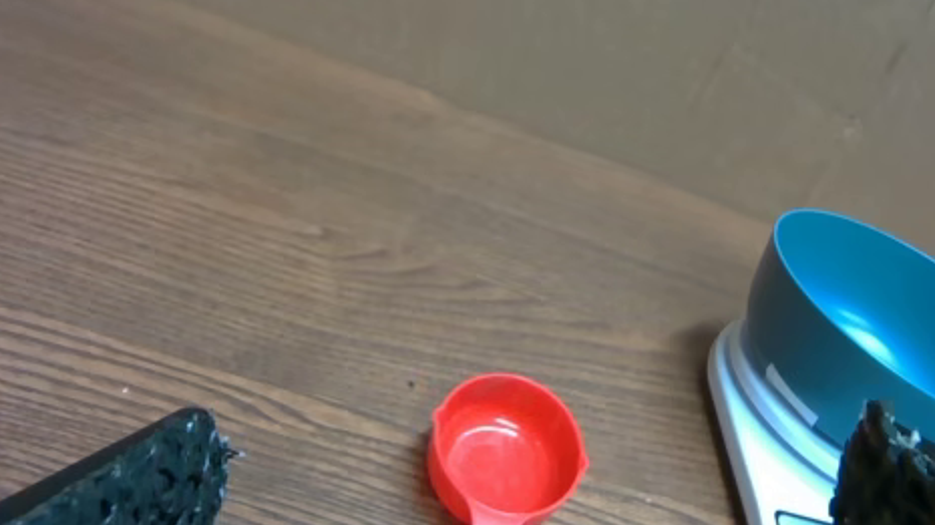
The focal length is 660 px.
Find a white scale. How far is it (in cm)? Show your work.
Location: (785, 457)
Endpoints: (733, 466), (826, 440)
Apparent size = √((826 − 733)² + (466 − 440)²) = 97 px
True size ≈ 5.0 cm
Distance = focal length × true size ÷ apparent size = 660 × 5.0 ÷ 97 = 34.0 cm
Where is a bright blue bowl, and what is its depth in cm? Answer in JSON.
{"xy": [873, 326], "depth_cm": 42.5}
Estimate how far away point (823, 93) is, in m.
0.597
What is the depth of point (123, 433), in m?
0.243
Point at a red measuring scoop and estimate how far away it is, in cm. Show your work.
Location: (507, 453)
Endpoints: (437, 492), (583, 448)
Apparent size = √((583 − 437)² + (492 − 448)²) = 152 px
True size ≈ 6.4 cm
Distance = focal length × true size ÷ apparent size = 660 × 6.4 ÷ 152 = 27.8 cm
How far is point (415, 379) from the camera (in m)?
0.318
